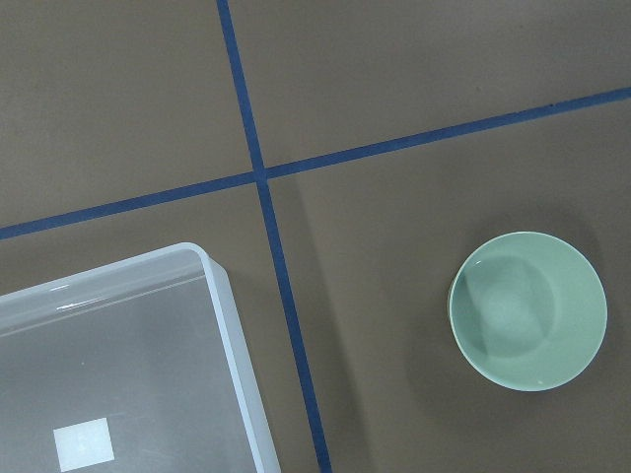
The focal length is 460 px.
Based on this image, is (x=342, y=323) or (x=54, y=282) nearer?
(x=54, y=282)

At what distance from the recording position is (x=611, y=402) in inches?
15.14

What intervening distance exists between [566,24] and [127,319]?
1.529 feet

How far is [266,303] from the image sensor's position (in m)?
0.389

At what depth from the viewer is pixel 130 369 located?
1.255 feet

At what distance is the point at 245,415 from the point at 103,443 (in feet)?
0.558

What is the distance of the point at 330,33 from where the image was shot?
1.347ft

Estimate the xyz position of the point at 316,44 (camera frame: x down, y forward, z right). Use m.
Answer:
(-0.174, 0.410, 0.001)

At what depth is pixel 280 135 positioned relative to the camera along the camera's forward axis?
1.319 ft

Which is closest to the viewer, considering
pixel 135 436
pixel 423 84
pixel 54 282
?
pixel 54 282

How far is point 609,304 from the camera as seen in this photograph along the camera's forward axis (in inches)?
15.52

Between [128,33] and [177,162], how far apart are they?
126mm

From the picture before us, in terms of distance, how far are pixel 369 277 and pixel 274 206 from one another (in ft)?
0.334

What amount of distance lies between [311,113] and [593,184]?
25.4cm

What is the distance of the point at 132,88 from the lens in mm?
405

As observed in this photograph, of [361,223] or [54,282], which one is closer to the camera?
[54,282]

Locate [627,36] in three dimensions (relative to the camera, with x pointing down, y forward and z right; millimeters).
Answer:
(-183, 411, 281)

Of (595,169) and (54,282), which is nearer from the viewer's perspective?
(54,282)

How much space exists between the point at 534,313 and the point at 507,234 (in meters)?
0.081

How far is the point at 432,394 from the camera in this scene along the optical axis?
383mm

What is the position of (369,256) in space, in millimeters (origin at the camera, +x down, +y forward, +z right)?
(15, 393, 46)

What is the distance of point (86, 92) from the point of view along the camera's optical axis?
405mm

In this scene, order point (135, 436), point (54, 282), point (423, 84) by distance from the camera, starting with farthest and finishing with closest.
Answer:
1. point (423, 84)
2. point (135, 436)
3. point (54, 282)
